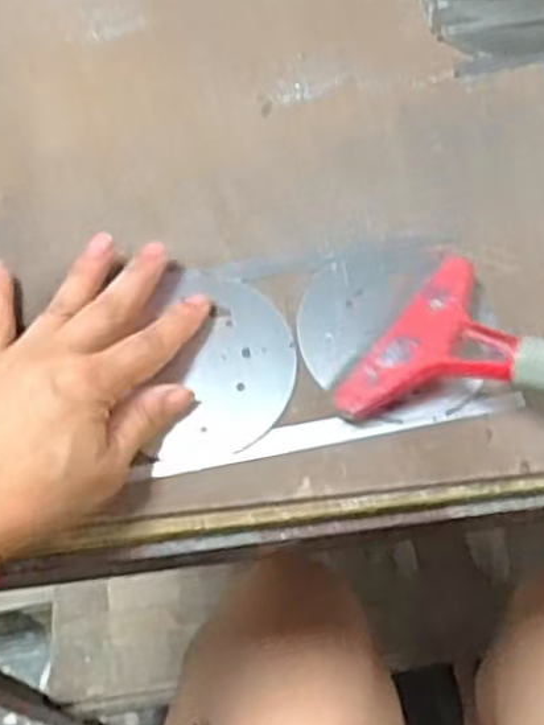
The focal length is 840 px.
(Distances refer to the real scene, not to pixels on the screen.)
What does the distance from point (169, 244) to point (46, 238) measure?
0.06 m

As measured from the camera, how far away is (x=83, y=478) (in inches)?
13.20

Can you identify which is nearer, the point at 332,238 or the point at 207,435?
the point at 207,435

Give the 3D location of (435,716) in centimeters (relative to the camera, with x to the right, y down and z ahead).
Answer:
(19.9, 42.8, 103.5)

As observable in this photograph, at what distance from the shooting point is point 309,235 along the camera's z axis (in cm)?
43.1

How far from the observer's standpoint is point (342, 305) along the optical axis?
1.355 ft

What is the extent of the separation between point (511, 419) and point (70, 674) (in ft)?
1.97

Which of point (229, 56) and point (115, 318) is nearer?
point (115, 318)

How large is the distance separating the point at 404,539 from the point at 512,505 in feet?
1.70

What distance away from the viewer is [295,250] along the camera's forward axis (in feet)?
1.40

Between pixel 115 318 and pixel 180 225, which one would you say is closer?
pixel 115 318

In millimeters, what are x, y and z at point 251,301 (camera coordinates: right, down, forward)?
(-10, -30, 414)

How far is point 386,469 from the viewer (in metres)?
0.38

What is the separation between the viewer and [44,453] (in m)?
0.33

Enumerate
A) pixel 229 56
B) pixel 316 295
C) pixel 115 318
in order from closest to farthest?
1. pixel 115 318
2. pixel 316 295
3. pixel 229 56

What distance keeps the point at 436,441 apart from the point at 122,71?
279mm

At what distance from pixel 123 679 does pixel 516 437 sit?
0.57 meters

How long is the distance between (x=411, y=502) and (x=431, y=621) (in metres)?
0.52

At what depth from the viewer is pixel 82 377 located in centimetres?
34.5

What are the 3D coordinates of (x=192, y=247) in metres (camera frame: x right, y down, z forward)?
(-0.041, -0.059, 0.427)

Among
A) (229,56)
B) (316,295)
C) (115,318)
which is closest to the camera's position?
(115,318)

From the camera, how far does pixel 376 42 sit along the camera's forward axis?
49.4cm

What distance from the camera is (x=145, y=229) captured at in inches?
16.99
